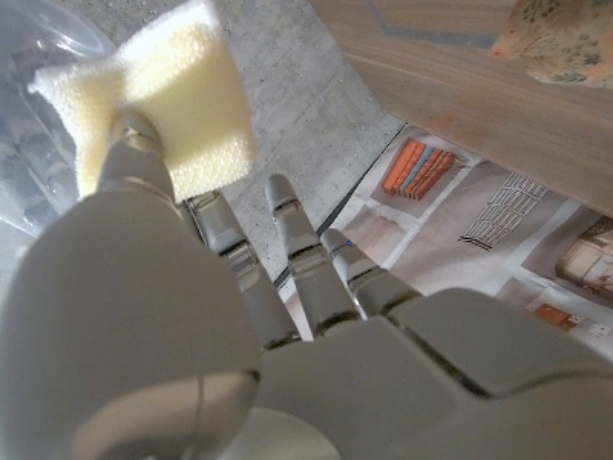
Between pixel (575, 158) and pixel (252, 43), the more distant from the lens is pixel (252, 43).
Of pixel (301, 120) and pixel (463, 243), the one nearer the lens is pixel (463, 243).
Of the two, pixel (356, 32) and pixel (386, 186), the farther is pixel (386, 186).
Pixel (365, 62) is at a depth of 726 millimeters.
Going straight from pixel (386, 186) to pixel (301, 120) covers 238 millimeters.
